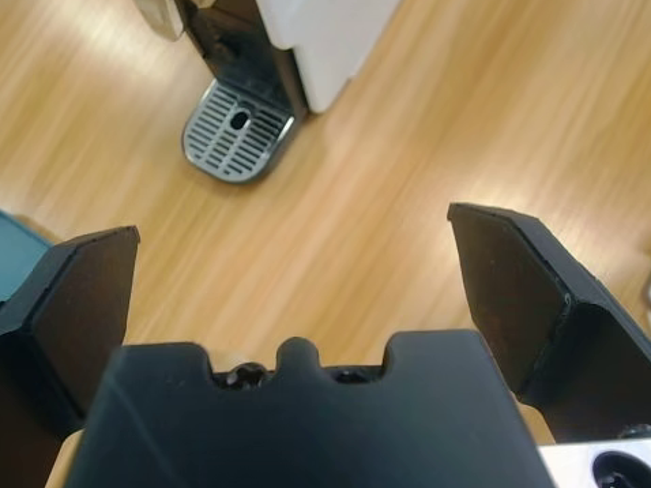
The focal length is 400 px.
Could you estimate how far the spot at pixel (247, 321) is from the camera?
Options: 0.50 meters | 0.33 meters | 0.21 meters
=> 0.33 meters
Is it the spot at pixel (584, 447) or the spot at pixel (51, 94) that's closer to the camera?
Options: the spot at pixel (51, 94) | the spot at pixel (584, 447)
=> the spot at pixel (584, 447)
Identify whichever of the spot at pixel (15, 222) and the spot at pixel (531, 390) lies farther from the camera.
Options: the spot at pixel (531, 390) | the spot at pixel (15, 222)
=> the spot at pixel (15, 222)
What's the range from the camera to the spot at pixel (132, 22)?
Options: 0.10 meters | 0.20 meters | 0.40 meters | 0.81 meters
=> 0.40 meters
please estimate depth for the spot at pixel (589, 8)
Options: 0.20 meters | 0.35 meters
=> 0.35 meters
